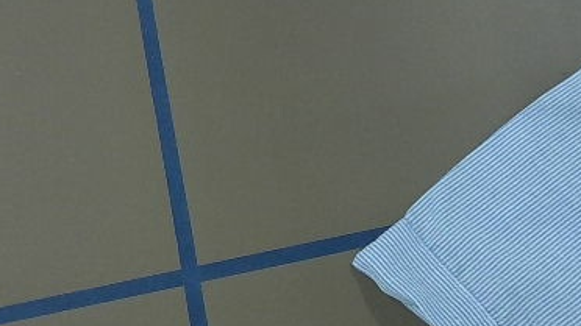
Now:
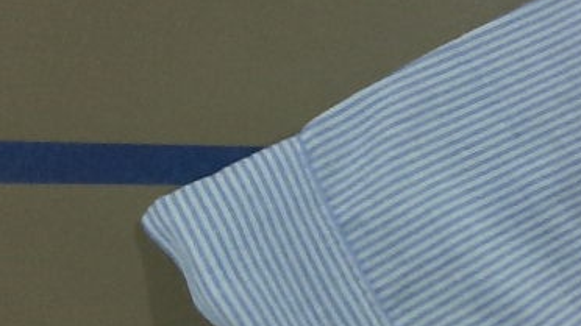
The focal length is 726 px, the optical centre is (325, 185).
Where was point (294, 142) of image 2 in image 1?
[403, 220]
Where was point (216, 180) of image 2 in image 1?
[377, 241]
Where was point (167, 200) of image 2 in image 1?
[361, 253]
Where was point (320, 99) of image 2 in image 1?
[410, 200]
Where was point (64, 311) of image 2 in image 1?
[333, 302]
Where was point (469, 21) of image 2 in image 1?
[462, 154]
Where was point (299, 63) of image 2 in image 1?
[398, 188]
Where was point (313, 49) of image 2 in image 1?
[402, 181]
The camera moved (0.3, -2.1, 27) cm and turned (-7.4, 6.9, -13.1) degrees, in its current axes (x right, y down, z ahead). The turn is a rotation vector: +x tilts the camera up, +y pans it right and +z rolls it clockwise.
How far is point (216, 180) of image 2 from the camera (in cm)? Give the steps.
Same point in image 1: (377, 241)
Lens distortion: small
Corrected for the turn = (377, 241) rotated by (7.4, -6.9, 13.1) degrees = (287, 148)
Parallax in x = 287 − 216 = 71 px
Pixels from centre = 287 − 325 = -38 px
Depth = (focal length × move right − pixels from centre × move ahead) / parallax = (726 × 0.3 − (-38) × 27) / 71 = (217.8 − (-1026)) / 71 = 1243.8 / 71 = 17.5 cm
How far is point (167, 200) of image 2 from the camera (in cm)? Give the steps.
Same point in image 1: (361, 253)
Lens distortion: small
Corrected for the turn = (361, 253) rotated by (7.4, -6.9, 13.1) degrees = (268, 156)
Parallax in x = 268 − 167 = 101 px
Pixels from centre = 268 − 325 = -57 px
Depth = (focal length × move right − pixels from centre × move ahead) / parallax = (726 × 0.3 − (-57) × 27) / 101 = (217.8 − (-1539)) / 101 = 1756.8 / 101 = 17.4 cm
